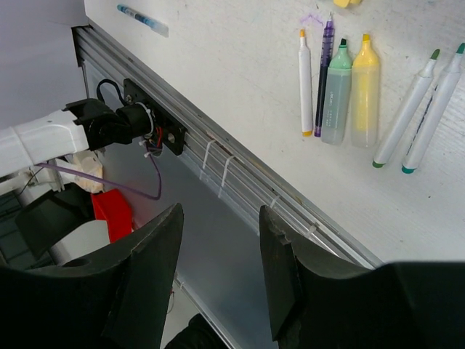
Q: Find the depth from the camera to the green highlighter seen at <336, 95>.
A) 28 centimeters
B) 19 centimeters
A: A) 28 centimeters
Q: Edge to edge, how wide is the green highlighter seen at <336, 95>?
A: 2 centimeters
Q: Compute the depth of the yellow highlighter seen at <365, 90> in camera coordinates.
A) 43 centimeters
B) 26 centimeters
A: B) 26 centimeters
